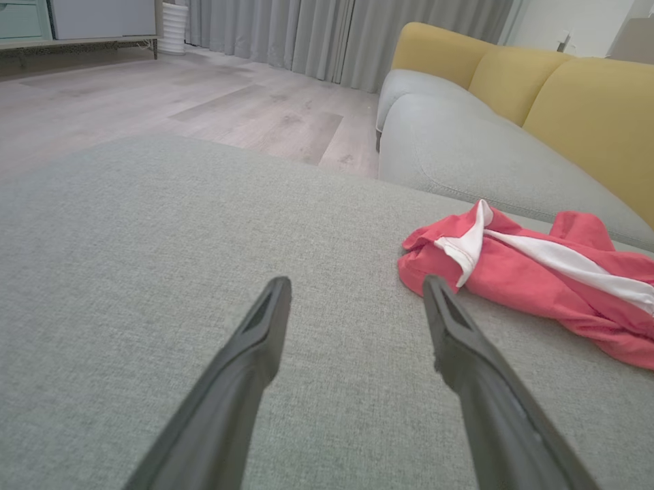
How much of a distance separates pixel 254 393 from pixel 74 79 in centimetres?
232.8

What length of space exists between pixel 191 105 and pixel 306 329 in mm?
1936

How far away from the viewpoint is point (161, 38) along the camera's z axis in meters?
2.661

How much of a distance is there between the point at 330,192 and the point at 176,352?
0.238 meters

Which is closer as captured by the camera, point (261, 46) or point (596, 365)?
point (596, 365)

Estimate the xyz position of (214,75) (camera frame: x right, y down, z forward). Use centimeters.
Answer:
(-81.6, -124.1, 254.4)

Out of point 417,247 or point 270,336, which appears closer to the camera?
point 270,336

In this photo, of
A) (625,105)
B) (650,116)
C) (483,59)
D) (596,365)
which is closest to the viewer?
(596,365)

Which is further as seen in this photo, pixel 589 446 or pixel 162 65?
pixel 162 65

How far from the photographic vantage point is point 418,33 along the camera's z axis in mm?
2448

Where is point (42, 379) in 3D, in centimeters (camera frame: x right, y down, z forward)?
(-13.5, 6.4, 16.0)

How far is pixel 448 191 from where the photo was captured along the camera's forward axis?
604 mm

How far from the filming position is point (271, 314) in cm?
8.9

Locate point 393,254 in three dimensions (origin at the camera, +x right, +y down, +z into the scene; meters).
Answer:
(0.057, 0.008, 0.280)

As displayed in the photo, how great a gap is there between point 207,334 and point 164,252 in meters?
0.081

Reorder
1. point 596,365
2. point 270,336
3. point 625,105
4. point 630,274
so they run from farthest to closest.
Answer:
point 625,105, point 630,274, point 596,365, point 270,336

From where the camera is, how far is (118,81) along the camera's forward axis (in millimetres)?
1926

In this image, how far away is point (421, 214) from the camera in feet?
1.181

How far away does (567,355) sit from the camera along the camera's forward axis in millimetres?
214

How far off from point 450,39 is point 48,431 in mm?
2956

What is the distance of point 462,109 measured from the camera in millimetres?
1194

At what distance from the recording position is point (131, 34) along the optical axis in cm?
226.4

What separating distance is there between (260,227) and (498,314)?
200mm
